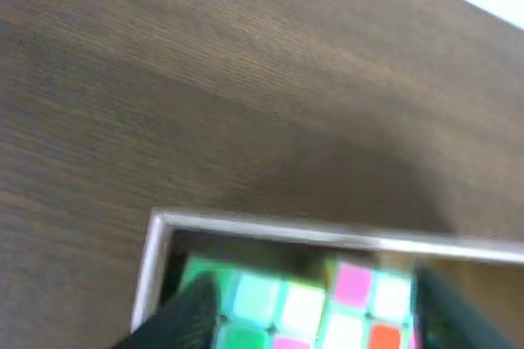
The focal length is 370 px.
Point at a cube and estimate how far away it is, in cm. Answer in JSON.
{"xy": [299, 314], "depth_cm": 14.5}
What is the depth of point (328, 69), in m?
0.237
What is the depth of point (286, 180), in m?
0.213
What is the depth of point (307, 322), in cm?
14.5
